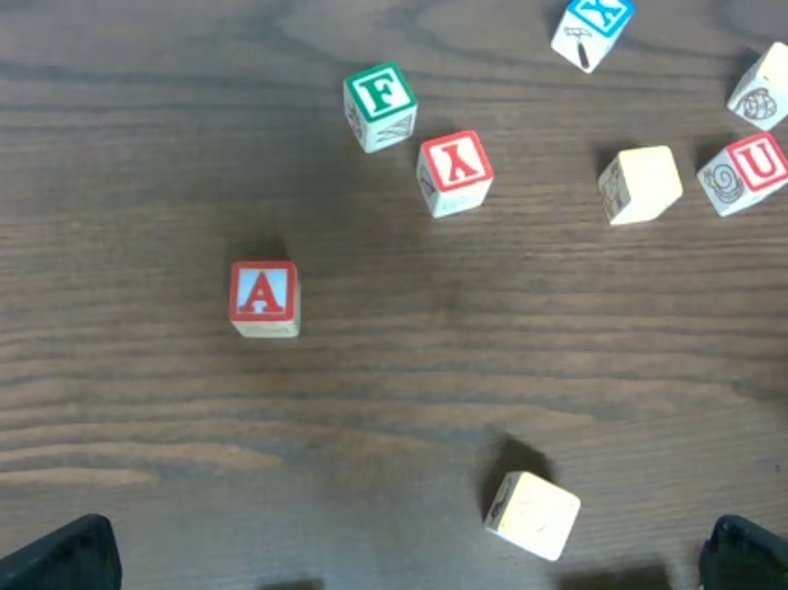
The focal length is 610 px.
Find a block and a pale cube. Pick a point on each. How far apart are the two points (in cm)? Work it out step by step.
Block: pixel (777, 83), depth ~ 34.1 cm
Pale cube: pixel (639, 185), depth ~ 31.6 cm
Difference in the image plane ~ 11.0 cm
Depth difference = 34.1 - 31.6 = 2.5 cm
Total distance = sqrt(difference in the image plane**2 + depth difference**2) = sqrt(11.0**2 + 2.5**2) = 11.3 cm
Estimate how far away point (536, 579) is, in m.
0.295
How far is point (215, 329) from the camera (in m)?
0.310
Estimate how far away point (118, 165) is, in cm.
32.7
